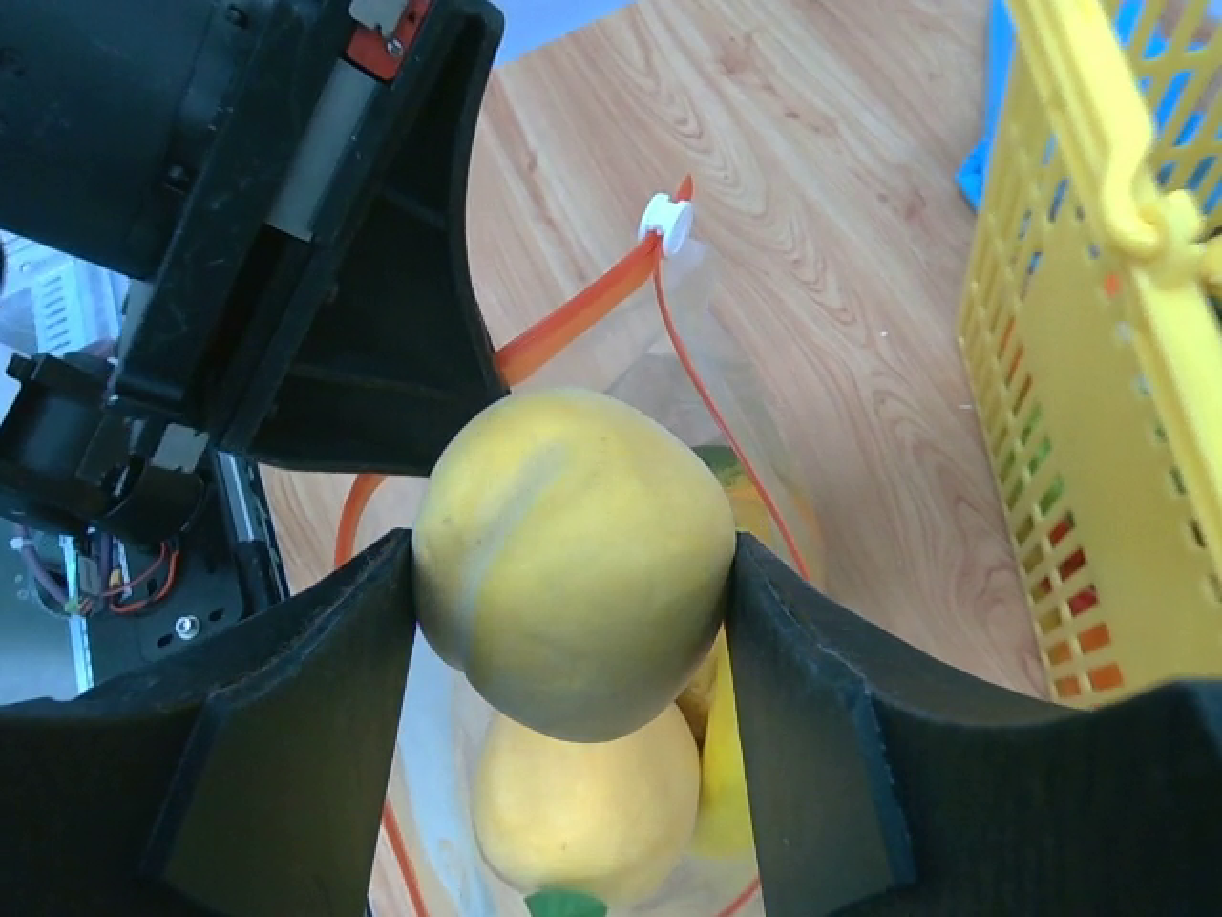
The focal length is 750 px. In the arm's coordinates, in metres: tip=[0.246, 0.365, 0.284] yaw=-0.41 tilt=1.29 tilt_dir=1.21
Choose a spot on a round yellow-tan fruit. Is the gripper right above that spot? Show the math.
Round yellow-tan fruit: at (575, 535)
Where the gripper would land: (573, 551)
Gap right in the image ≈ 0.006 m
Gap up in the image ≈ -0.005 m, ignoring height (the point only appears above the landing spot because of the viewpoint)
Image right, in the arm's axes = (cos(yaw), sin(yaw)) = (cos(-0.41), sin(-0.41)) = (0.917, -0.399)
Image up, in the arm's axes = (-sin(yaw), cos(yaw)) = (0.399, 0.917)
Move = gap right · image right + gap up · image up = 0.006 · (0.917, -0.399) + (-0.005) · (0.399, 0.917) = (0.004, -0.007) m
New position = tip + move = (0.246, 0.365) + (0.004, -0.007) = (0.250, 0.358) m
Length of the move = √(0.004² + (-0.007)²) = 0.008 m
Lined up (within 0.02 m)? 0.008 < 0.02, so yes
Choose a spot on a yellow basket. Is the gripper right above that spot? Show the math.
Yellow basket: at (1089, 325)
Where the gripper would land: (573, 551)
Gap right in the image ≈ 0.159 m
Gap up in the image ≈ 0.099 m
Image right, in the arm's axes = (cos(yaw), sin(yaw)) = (cos(-0.41), sin(-0.41)) = (0.917, -0.399)
Image up, in the arm's axes = (-sin(yaw), cos(yaw)) = (0.399, 0.917)
Move = gap right · image right + gap up · image up = 0.159 · (0.917, -0.399) + 0.099 · (0.399, 0.917) = (0.185, 0.027) m
New position = tip + move = (0.246, 0.365) + (0.185, 0.027) = (0.431, 0.392) m
Length of the move = √(0.185² + 0.027²) = 0.187 m
Lined up (within 0.02 m)? 0.187 ≥ 0.02, so no
